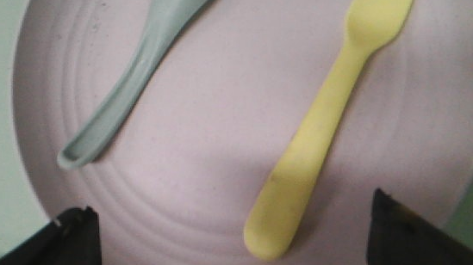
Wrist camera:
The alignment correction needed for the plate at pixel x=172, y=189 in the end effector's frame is 3 cm to the left and 4 cm down.
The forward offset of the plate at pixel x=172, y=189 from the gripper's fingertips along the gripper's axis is 9 cm.
